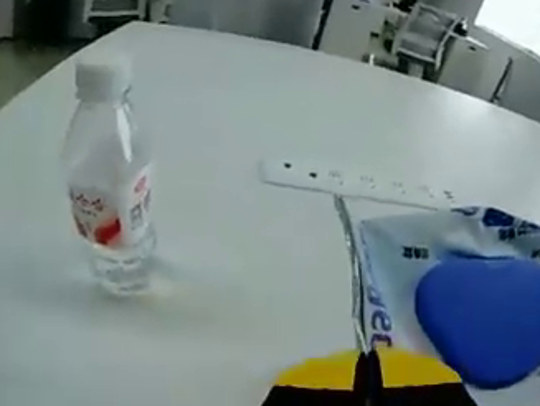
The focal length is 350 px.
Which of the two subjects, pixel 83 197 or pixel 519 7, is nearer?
pixel 83 197

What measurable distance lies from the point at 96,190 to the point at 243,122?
32.9 cm

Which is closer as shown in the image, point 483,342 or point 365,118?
point 483,342

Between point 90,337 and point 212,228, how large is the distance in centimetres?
15.4

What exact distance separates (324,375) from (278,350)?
0.165m

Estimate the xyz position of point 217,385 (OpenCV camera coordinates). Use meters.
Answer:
(-0.043, 0.122, 0.216)

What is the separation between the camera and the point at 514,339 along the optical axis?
14.3 cm

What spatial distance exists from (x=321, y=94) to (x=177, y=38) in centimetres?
39.9

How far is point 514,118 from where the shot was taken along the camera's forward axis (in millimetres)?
862

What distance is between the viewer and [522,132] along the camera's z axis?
0.764m

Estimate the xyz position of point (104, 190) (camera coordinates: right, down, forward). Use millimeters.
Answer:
(-96, -6, 185)

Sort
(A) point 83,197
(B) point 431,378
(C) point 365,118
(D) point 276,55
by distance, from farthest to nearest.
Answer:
(D) point 276,55
(C) point 365,118
(A) point 83,197
(B) point 431,378

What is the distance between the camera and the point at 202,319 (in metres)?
0.254

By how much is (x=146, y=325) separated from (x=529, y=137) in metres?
0.989

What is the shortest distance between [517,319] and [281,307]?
177 mm

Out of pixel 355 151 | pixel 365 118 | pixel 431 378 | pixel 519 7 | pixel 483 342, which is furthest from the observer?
pixel 519 7

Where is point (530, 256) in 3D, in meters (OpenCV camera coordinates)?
(0.165, 0.037, 0.177)

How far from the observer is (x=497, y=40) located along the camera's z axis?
9.704 feet

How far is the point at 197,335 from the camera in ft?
0.796

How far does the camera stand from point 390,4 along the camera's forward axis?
289.3 cm

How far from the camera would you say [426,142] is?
0.557m

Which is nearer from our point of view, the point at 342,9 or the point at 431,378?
the point at 431,378

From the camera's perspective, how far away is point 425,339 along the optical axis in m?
0.140
